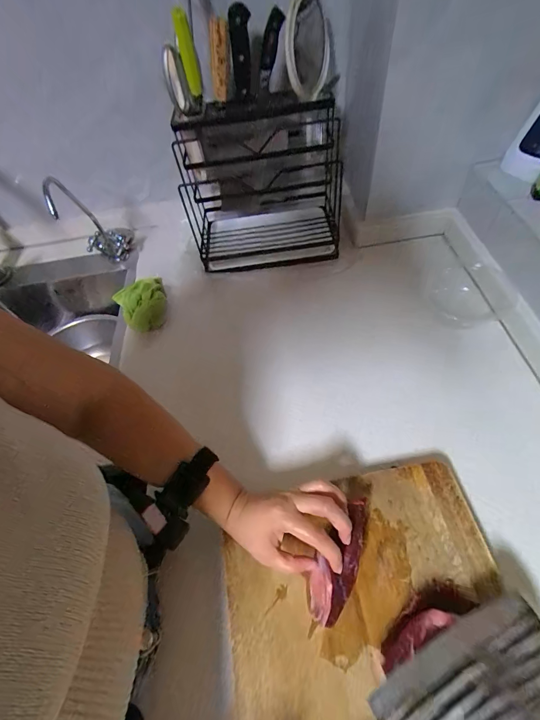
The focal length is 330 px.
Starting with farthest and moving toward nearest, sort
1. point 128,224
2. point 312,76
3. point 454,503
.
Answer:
point 128,224 → point 312,76 → point 454,503

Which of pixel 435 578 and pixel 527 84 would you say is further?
pixel 527 84

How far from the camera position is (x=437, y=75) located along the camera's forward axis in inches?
16.75

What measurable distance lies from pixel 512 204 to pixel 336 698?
0.698 m

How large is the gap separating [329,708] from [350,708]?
0.019 meters

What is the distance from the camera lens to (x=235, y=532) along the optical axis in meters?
0.340

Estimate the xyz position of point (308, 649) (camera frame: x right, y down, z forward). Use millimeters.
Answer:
(38, 285, 320)

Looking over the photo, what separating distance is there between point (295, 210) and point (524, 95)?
0.419m

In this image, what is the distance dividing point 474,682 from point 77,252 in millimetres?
995

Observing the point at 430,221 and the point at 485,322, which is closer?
the point at 485,322

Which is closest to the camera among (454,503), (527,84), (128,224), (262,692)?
(262,692)

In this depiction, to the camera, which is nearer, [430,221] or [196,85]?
[196,85]

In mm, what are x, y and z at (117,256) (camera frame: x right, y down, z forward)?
(-341, -231, 729)

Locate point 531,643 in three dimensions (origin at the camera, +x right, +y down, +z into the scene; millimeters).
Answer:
(222, 241, 277)

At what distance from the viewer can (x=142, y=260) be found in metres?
0.853

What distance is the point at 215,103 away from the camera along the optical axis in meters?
0.587

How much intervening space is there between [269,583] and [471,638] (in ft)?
0.619

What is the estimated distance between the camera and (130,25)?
57.5 centimetres

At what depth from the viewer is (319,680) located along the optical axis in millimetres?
307

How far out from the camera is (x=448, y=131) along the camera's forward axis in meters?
0.604

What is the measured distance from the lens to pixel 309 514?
0.328 metres

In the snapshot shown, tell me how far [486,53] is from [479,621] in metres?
0.595

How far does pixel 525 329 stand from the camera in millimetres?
488
